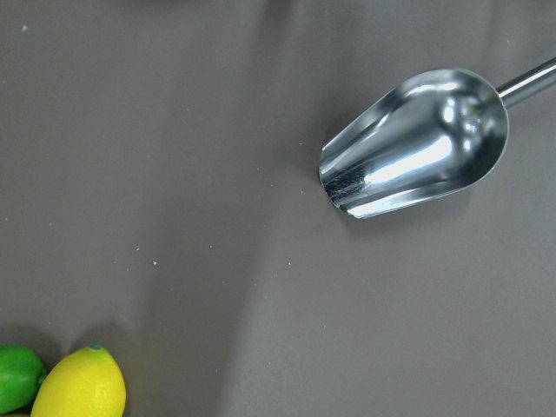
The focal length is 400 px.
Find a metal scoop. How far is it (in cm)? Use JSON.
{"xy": [433, 136], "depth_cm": 33.2}
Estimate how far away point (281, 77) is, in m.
0.359
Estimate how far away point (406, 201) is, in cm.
33.9
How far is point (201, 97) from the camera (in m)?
0.360
